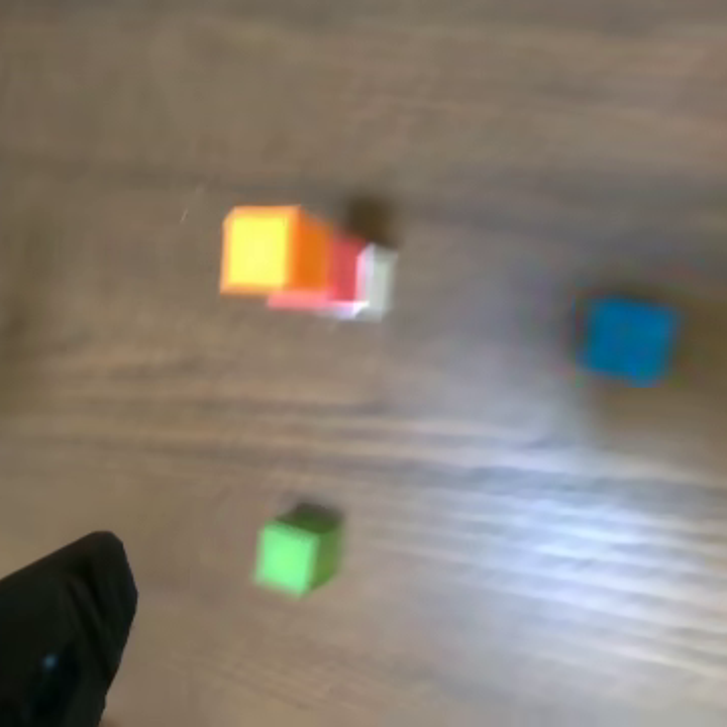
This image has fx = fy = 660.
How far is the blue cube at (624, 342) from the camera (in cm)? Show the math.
Physical size ≈ 3.2 cm
Opposite edges: (619, 378), (632, 298)
Size in the image = √((632 − 619)² + (378 − 298)²) = 81 px
Depth = focal length × physical size ÷ size in the image = 660 × 3.2 ÷ 81 = 26.1 cm
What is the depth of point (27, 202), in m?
0.375
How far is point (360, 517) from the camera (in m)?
0.300
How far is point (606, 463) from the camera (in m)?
0.265
